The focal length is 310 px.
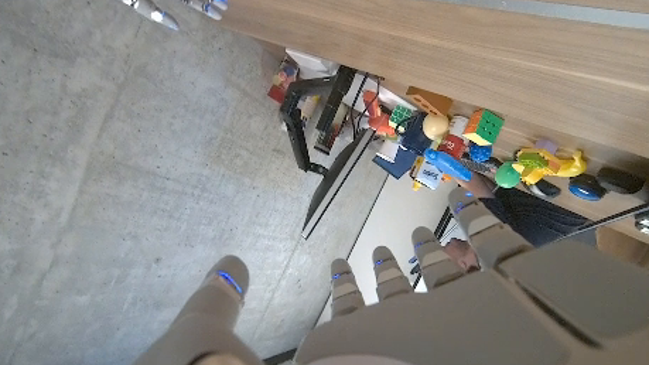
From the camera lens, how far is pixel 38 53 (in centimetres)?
80.5

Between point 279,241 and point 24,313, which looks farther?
point 279,241

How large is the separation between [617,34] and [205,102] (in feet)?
3.658

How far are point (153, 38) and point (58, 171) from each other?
440 millimetres

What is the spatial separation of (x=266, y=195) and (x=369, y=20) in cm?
111.5

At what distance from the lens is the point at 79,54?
0.864m

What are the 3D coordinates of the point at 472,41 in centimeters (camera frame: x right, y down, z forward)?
(19.8, -17.0, 43.2)

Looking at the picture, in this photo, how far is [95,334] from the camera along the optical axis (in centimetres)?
112.0

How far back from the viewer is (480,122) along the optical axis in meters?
0.711

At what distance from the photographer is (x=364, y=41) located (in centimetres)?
60.7

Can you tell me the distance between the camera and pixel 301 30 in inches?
28.40

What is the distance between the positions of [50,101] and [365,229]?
189.4 centimetres

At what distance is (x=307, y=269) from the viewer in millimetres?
2033

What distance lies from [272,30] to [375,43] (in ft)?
1.172

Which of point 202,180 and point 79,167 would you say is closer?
point 79,167

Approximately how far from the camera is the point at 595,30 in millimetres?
315

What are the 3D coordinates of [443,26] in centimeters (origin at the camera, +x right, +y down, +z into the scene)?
(15.9, -18.9, 43.5)

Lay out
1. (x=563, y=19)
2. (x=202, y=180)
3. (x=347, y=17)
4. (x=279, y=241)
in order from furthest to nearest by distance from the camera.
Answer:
(x=279, y=241), (x=202, y=180), (x=347, y=17), (x=563, y=19)

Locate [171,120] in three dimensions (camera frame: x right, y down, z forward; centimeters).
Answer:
(-51.5, -18.6, 109.3)

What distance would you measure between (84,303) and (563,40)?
1.392 m

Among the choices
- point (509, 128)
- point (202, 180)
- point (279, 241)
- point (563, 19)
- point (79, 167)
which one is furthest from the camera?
point (279, 241)

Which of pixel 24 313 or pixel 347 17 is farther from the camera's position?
pixel 24 313

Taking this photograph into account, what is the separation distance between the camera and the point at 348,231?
2.268m
